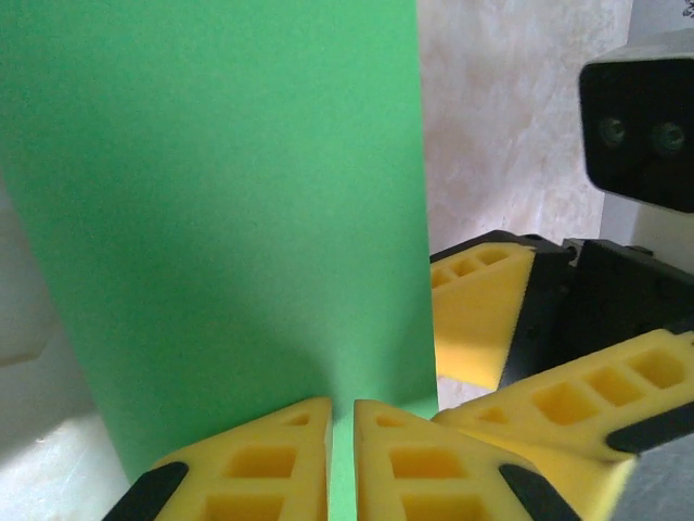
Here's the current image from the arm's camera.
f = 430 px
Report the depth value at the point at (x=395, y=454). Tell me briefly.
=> Close to 70 millimetres.
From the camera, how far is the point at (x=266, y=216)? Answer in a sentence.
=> I'd say 77 millimetres.
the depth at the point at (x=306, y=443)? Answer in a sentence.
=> The point at (x=306, y=443) sits about 71 millimetres away.
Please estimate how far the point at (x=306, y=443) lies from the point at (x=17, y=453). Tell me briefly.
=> approx 62 millimetres
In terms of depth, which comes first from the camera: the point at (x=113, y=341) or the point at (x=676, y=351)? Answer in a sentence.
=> It's the point at (x=113, y=341).
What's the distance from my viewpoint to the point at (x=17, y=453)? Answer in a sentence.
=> That's 86 millimetres.
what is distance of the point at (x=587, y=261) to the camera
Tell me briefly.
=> Looks like 148 millimetres.
